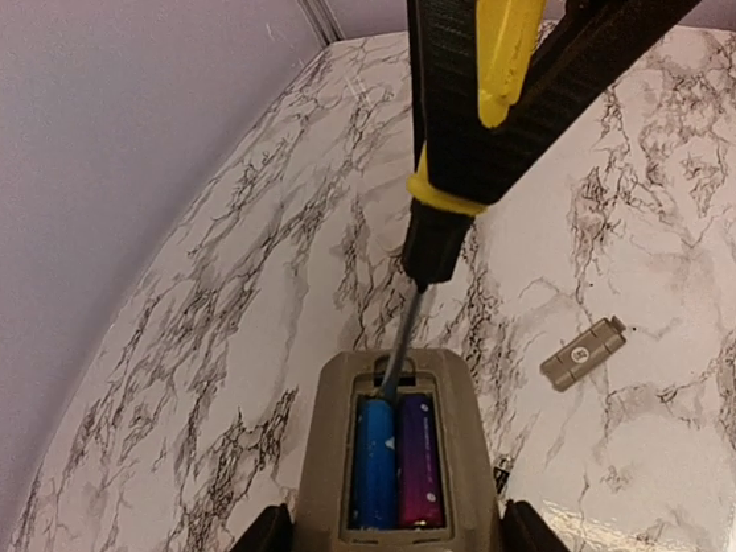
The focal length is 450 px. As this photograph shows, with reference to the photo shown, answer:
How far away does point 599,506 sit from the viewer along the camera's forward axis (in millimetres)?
204

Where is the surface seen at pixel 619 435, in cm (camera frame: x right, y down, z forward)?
(14.7, 9.3, 22.2)

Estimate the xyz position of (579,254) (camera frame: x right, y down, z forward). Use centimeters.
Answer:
(15.4, -1.7, 30.1)

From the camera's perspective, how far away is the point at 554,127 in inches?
3.03

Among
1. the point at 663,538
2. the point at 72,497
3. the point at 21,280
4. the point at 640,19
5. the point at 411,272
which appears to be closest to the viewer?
the point at 640,19

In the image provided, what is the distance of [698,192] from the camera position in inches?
11.15

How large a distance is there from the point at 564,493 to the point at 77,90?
632mm

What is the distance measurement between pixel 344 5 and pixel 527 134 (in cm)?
76.9

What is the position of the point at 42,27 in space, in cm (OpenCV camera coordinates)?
(-39.2, -30.0, 38.4)

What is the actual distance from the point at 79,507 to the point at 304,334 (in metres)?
0.32

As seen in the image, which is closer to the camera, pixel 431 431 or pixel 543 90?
pixel 543 90

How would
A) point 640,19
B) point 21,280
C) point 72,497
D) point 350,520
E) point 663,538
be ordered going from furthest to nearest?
point 21,280, point 72,497, point 663,538, point 350,520, point 640,19

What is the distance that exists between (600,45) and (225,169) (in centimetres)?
59.3

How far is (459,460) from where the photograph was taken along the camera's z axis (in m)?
0.09

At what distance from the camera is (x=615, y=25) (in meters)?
0.06

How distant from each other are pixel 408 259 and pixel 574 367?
206 mm

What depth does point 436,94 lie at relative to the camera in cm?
7.7

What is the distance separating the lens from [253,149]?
23.45 inches

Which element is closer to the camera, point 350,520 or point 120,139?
point 350,520

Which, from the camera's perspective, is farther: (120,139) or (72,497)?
(120,139)

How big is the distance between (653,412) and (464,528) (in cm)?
21.0

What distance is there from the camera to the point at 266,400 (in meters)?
0.34

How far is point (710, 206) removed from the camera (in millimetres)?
272
